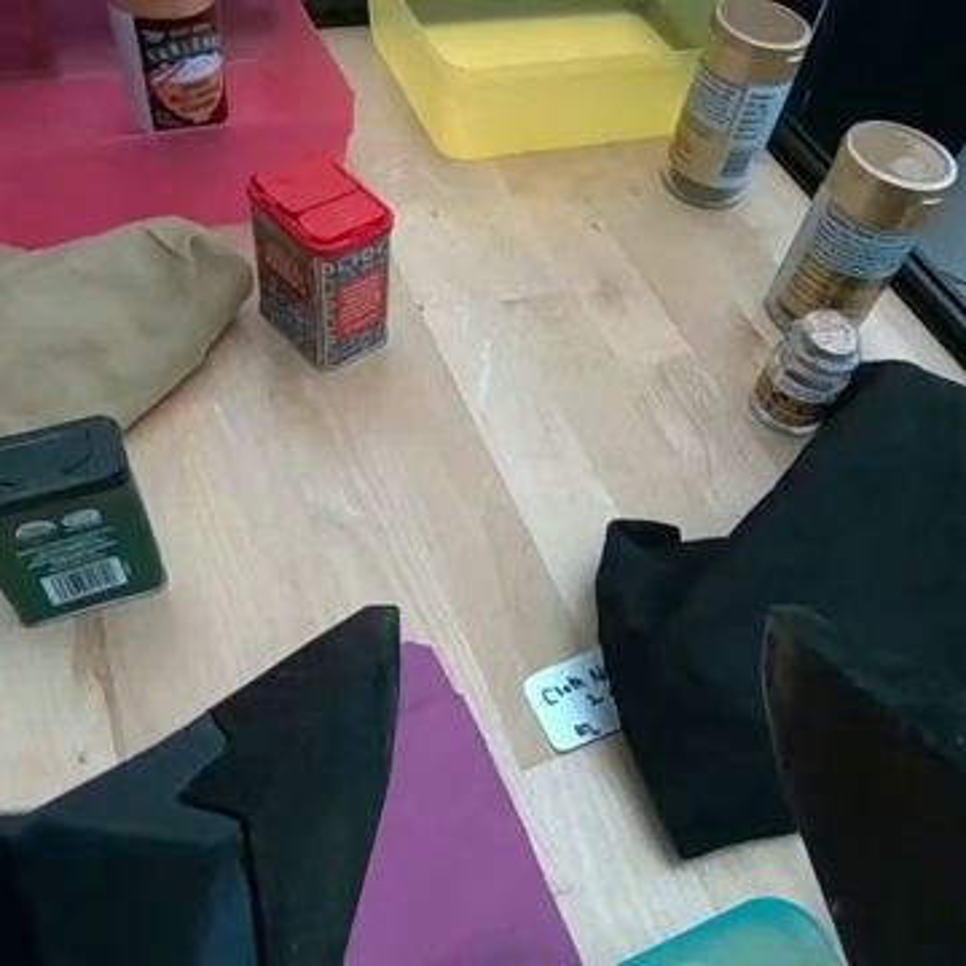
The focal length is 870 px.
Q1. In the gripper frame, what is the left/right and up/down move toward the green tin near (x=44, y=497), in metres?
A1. Aligning the claw with the green tin near (x=44, y=497) in the tool frame takes 0.166 m to the left and 0.051 m down.

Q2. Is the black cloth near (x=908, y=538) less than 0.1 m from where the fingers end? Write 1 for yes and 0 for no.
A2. 0

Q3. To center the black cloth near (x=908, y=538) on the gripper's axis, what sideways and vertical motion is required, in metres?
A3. You'd move 0.172 m to the right and 0.102 m down.

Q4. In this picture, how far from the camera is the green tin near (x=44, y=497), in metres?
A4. Roughly 0.295 m.

